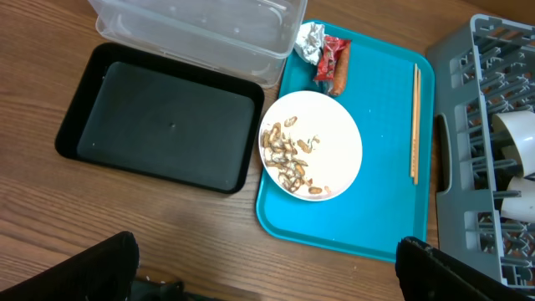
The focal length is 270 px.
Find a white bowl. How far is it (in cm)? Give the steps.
Pixel: (326, 120)
Endpoints: (271, 106), (349, 185)
Apparent span = sqrt((349 - 271)^2 + (185 - 106)^2) = 111 px
Real span: about 18.5 cm
Depth = focal length * real span / apparent span = 270 * 18.5 / 111 = 45.0 cm
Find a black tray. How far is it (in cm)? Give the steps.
Pixel: (162, 117)
Endpoints: (147, 174), (174, 61)
Apparent span = sqrt((174 - 147)^2 + (174 - 61)^2) = 116 px
Real span: about 18.9 cm
Depth = focal length * real span / apparent span = 270 * 18.9 / 116 = 44.0 cm
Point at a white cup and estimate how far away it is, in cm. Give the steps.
Pixel: (517, 206)
Endpoints: (517, 177), (517, 220)
Apparent span = 220 - 177 = 43 px
Real span: about 6.9 cm
Depth = focal length * real span / apparent span = 270 * 6.9 / 43 = 43.3 cm
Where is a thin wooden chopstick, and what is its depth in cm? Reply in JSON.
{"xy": [415, 88], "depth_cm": 54.7}
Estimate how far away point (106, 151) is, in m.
0.414
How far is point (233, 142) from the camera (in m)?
0.455
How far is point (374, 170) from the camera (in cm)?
49.2
